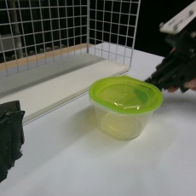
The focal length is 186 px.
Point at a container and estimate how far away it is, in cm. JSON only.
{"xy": [125, 95], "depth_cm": 27.8}
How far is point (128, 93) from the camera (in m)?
0.28
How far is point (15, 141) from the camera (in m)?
0.08
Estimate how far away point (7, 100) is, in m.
0.32
